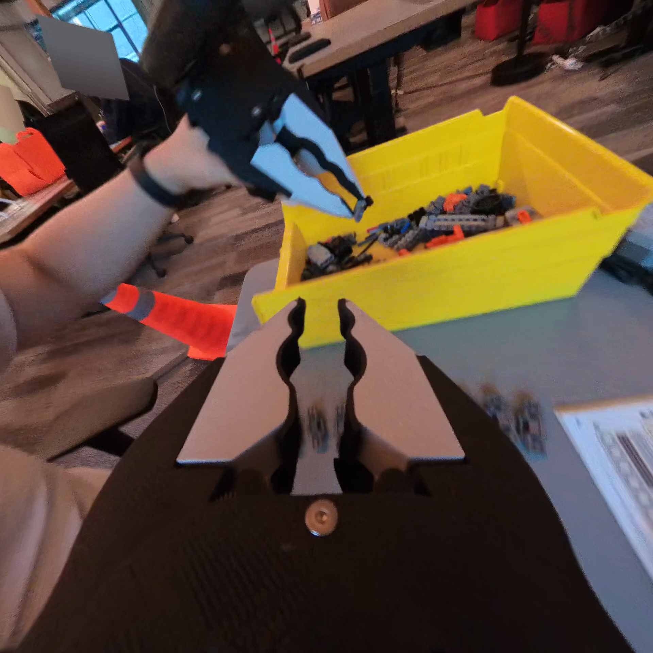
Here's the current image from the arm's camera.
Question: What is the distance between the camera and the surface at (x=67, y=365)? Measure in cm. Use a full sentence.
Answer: The depth of the surface at (x=67, y=365) is 179.1 cm.

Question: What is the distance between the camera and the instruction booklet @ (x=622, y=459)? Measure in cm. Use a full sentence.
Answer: The depth of the instruction booklet @ (x=622, y=459) is 17.2 cm.

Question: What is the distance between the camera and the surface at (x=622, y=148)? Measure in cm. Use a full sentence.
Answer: The depth of the surface at (x=622, y=148) is 134.7 cm.

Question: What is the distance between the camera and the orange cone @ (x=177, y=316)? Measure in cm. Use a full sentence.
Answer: The depth of the orange cone @ (x=177, y=316) is 110.3 cm.

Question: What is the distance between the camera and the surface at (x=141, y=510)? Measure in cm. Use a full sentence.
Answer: The depth of the surface at (x=141, y=510) is 5.5 cm.

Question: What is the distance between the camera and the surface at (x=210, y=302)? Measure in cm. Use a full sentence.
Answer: The depth of the surface at (x=210, y=302) is 169.1 cm.

